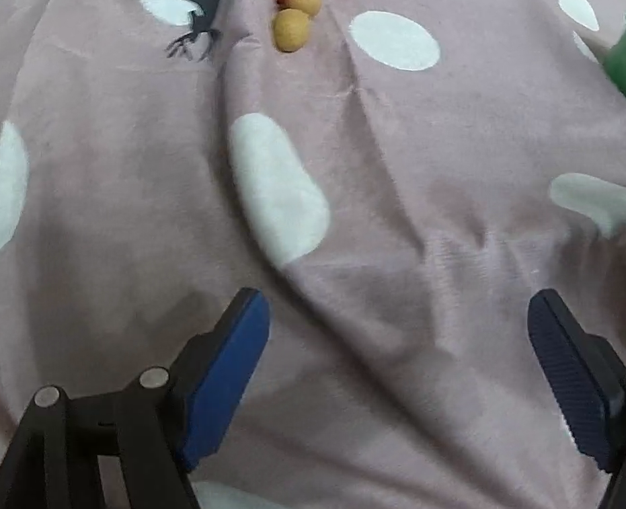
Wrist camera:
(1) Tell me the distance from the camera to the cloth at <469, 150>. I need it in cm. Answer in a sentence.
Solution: The camera sees the cloth at <469, 150> at a depth of 21.9 centimetres.
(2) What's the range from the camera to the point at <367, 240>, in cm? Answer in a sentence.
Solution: The camera sees the point at <367, 240> at a depth of 15.6 centimetres.
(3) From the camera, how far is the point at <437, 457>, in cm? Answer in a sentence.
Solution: From the lens, the point at <437, 457> is about 14.2 centimetres away.
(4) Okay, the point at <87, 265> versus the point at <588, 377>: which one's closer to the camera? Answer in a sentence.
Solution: Looking at the point at <87, 265> and the point at <588, 377>, what sits nearer the lens is the point at <588, 377>.
